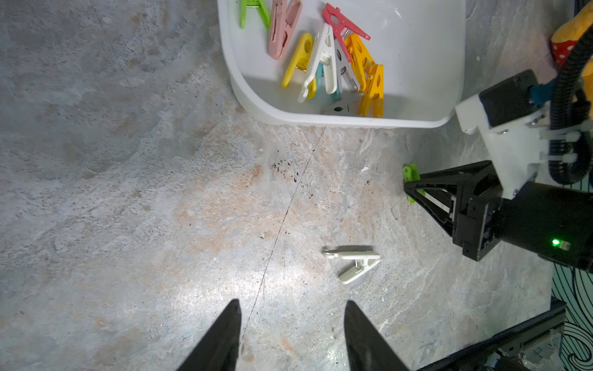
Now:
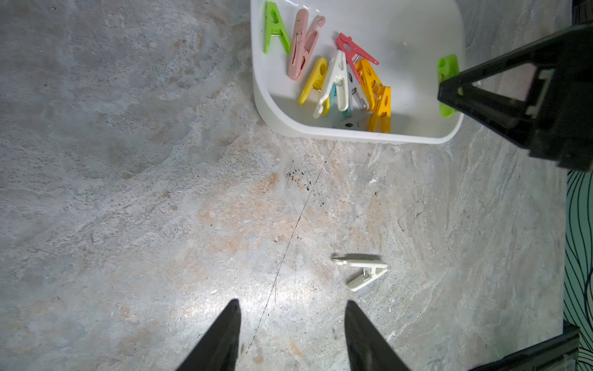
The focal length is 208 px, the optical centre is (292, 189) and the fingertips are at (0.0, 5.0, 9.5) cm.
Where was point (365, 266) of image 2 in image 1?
[357, 258]
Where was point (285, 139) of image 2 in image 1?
[268, 127]
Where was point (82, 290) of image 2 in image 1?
[48, 302]
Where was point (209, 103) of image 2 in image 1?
[179, 88]
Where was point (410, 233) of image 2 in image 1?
[403, 221]
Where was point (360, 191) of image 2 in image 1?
[351, 180]
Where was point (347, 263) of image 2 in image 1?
[338, 256]
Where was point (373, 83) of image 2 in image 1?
[365, 61]
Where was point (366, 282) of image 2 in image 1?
[358, 274]
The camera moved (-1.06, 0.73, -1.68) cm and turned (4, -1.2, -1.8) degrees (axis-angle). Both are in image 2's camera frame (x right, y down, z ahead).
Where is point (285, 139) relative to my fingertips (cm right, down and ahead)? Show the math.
Same point in image 1: (268, 127)
Lens distortion: small
With the camera's turn undone = (268, 127) rotated by (-4, 1.2, 1.8) degrees = (274, 142)
Parallax in x = 274 − 285 = -11 px
Pixels from centre = 274 − 292 = -18 px
Depth = (focal length × move right − pixels from centre × move ahead) ÷ parallax = (208 × (-1.06) − (-18) × (-1.68)) ÷ (-11) = (-220.48 − 30.24) ÷ (-11) = -250.72 ÷ (-11) = 22.8 cm
Right of the camera ≈ -0.8 cm
Down from the camera ≈ -5.1 cm
Offset = (right, down, depth) − fingertips = (-0.8, -5.1, 22.8) − (0.0, 5.0, 9.5) = (-0.8, -10.1, 13.3) cm
Would closing now pinch that exact spot? no
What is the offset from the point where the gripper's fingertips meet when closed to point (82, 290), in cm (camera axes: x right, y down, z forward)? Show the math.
Same point in image 1: (48, 302)
Lens distortion: small
With the camera's turn undone = (48, 302) rotated by (-4, 1.2, 1.8) degrees = (45, 311)
Parallax in x = 45 − 82 = -37 px
Pixels from centre = 45 − 292 = -247 px
Depth = (focal length × move right − pixels from centre × move ahead) ÷ parallax = (208 × (-1.06) − (-247) × (-1.68)) ÷ (-37) = (-220.48 − 414.96) ÷ (-37) = -635.44 ÷ (-37) = 17.2 cm
Right of the camera ≈ -17.5 cm
Down from the camera ≈ 7.8 cm
Offset = (right, down, depth) − fingertips = (-17.5, 7.8, 17.2) − (0.0, 5.0, 9.5) = (-17.5, 2.8, 7.7) cm
Would closing now pinch that exact spot? no
